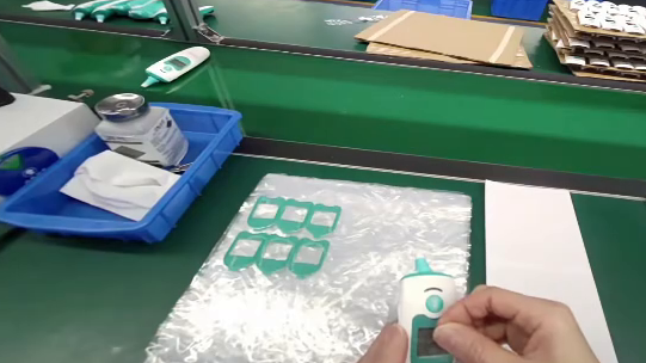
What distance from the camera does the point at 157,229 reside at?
18.27 inches

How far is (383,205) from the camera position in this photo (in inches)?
17.42

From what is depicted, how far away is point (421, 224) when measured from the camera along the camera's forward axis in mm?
424

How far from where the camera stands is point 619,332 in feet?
1.131

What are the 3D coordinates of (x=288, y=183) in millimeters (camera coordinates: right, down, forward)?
(-35, -1, 471)

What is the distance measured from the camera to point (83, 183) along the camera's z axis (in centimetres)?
49.9

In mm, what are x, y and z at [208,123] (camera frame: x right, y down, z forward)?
(-143, -104, 539)

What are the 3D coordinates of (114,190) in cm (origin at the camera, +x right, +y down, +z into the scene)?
(-21.0, 0.2, 50.0)

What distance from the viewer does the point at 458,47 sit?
27.75 inches

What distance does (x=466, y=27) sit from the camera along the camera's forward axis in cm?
78.0

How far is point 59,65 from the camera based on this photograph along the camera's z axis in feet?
4.935

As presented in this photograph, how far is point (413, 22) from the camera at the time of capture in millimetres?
805
